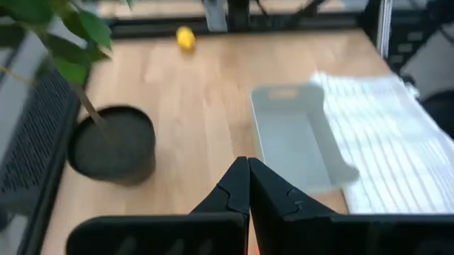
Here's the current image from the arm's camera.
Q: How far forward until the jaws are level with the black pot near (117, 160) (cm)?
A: Roughly 18.7 centimetres ahead of the tips.
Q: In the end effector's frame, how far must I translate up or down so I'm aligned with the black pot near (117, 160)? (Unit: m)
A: You'd move 0.093 metres down.
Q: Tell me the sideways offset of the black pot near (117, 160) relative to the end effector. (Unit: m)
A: It comes to 0.166 metres to the left.
